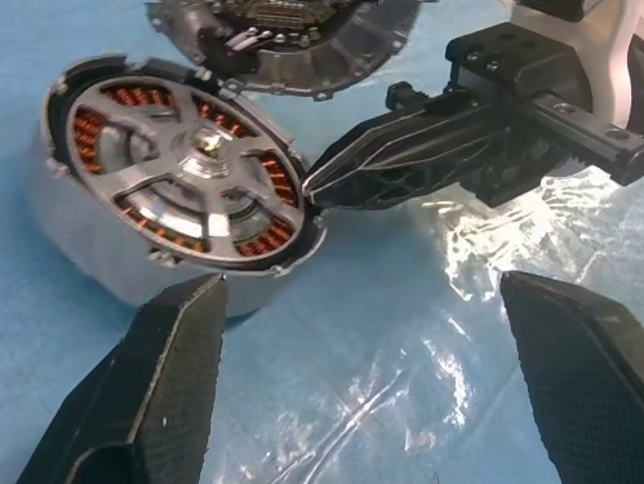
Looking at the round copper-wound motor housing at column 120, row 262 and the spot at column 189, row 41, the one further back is the spot at column 189, row 41.
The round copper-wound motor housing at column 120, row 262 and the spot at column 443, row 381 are 13 cm apart.
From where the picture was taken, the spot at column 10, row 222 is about 16 cm away.
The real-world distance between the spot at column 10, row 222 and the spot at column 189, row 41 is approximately 8 cm.
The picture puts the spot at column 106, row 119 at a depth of 15 cm.
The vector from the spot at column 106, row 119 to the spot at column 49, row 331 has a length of 6 cm.
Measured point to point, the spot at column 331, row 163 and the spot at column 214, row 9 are 6 cm apart.
